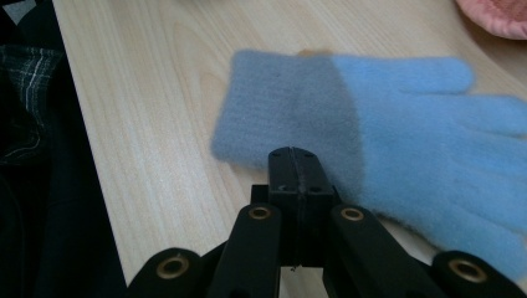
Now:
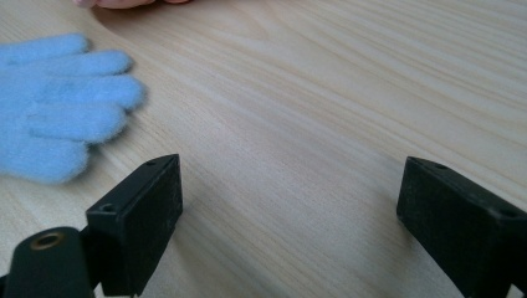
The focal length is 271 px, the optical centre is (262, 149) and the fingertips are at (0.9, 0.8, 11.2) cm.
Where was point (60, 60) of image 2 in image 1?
[457, 99]
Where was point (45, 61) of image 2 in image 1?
[442, 98]
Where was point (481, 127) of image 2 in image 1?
out of view
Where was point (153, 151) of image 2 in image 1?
out of view
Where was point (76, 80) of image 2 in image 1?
[488, 137]
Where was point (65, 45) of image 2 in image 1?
[454, 76]
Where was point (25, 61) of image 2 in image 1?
[417, 91]
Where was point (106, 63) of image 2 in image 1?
[518, 121]
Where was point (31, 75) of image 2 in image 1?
[436, 116]
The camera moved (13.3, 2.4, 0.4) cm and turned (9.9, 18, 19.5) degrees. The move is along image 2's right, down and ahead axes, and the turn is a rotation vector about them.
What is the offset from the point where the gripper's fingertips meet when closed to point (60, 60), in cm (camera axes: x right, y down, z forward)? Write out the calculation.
In image 1: (457, 99)
Lens distortion: small
Without the rotation = (457, 99) rotated by (-9.9, -18, -19.5) degrees = (331, 111)
Disparity in x = 331 − 60 = 271 px
Pixels from centre = 331 − 262 = 69 px
Depth = (focal length × move right − pixels from centre × move ahead) / disparity = (271 × 13.3 − 69 × 0.4) / 271 = (3604.3 − 27.6) / 271 = 3576.7 / 271 = 13.2 cm
Right of the camera ≈ -10.0 cm
Down from the camera ≈ -4.4 cm
From the fingertips = (right, down, depth) − fingertips = (-10.0, -4.4, 13.2) − (0.9, 0.8, 11.2) = (-10.9, -5.2, 2.0) cm
Would closing now pinch that exact spot? no
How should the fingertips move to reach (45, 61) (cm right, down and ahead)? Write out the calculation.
In image 1: (442, 98)
Lens distortion: small
Without the rotation = (442, 98) rotated by (-9.9, -18, -19.5) degrees = (321, 113)
Disparity in x = 321 − 45 = 276 px
Pixels from centre = 321 − 262 = 59 px
Depth = (focal length × move right − pixels from centre × move ahead) / disparity = (271 × 13.3 − 59 × 0.4) / 276 = (3604.3 − 23.6) / 276 = 3580.7 / 276 = 13.0 cm
Right of the camera = (x − centre x) × depth / focal length = (45 − 262) × 13.0 / 271 = -10.4 cm
Down from the camera = (y − centre y) × depth / focal length = (61 − 149) × 13.0 / 271 = -4.2 cm
From the fingertips = (right, down, depth) − fingertips = (-10.4, -4.2, 13.0) − (0.9, 0.8, 11.2) = (-11.3, -5.0, 1.8) cm
Would closing now pinch that exact spot? no
